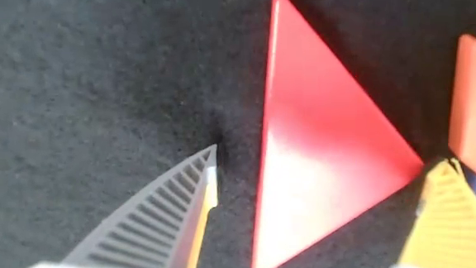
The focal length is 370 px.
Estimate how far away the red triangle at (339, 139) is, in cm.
10.8
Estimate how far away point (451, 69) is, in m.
0.10
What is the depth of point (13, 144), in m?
0.11
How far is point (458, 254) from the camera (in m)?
0.08
